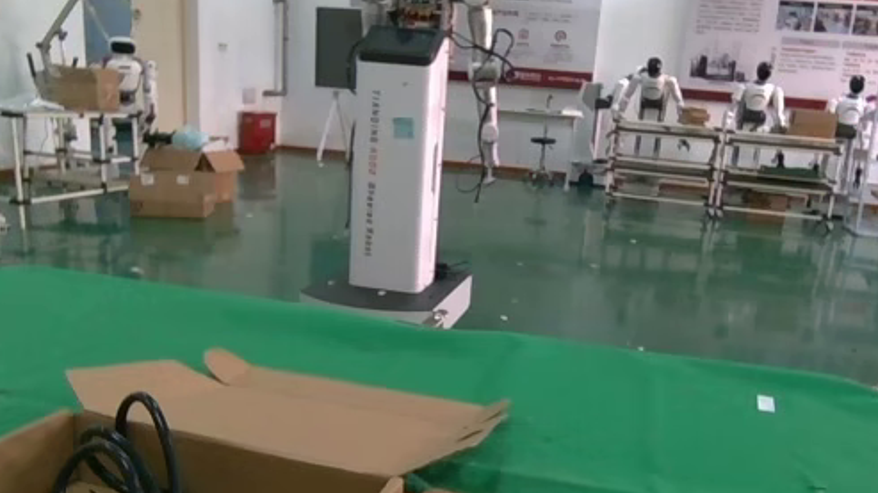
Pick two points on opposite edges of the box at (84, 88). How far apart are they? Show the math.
Actual size ≈ 54.0 cm
Endpoints: (38, 88), (118, 88)
Size in pixels = 118 − 38 = 80 px
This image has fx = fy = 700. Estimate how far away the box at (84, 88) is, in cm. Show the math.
Depth = focal length × actual size ÷ size in pixels = 700 × 54.0 ÷ 80 = 472.5 cm
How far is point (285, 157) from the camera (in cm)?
726.6
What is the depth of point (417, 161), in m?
2.496
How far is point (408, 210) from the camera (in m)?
2.556
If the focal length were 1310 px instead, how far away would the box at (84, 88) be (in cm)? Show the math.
Depth = focal length × actual size ÷ size in pixels = 1310 × 54.0 ÷ 80 = 884.2 cm
